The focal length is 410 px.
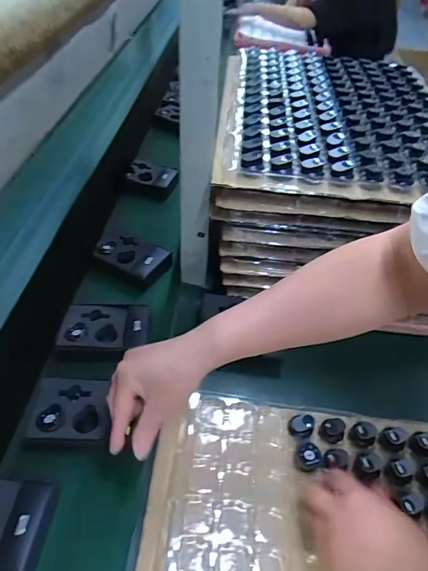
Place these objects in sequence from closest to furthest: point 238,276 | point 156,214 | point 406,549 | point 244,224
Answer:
1. point 406,549
2. point 244,224
3. point 238,276
4. point 156,214

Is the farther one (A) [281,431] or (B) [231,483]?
(A) [281,431]

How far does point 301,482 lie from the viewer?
449mm

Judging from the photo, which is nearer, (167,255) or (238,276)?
(238,276)

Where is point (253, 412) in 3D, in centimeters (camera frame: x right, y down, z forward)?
(5.0, 15.8, 50.7)

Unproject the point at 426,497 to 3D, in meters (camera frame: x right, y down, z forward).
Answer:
(0.237, 0.237, 0.456)

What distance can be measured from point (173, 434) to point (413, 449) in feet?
0.948

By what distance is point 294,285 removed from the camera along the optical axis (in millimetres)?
374

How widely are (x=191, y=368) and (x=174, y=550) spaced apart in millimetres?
181

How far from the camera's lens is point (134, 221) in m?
0.795

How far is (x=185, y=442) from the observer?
1.546 ft

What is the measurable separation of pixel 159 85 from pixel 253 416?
1100 mm

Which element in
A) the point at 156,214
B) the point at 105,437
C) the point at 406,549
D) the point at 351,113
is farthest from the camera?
the point at 156,214

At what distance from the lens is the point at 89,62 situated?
177mm

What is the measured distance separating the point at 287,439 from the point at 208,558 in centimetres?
15.5

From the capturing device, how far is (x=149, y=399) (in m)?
0.386

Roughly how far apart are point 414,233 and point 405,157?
301mm

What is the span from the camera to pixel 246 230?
0.530 meters

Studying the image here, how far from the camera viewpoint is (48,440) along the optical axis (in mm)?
453

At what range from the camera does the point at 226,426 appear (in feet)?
1.612

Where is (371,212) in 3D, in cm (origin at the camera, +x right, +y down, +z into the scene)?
(19.3, -8.9, 50.0)

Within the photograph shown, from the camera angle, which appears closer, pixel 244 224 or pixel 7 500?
pixel 7 500

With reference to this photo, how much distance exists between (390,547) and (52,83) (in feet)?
1.225
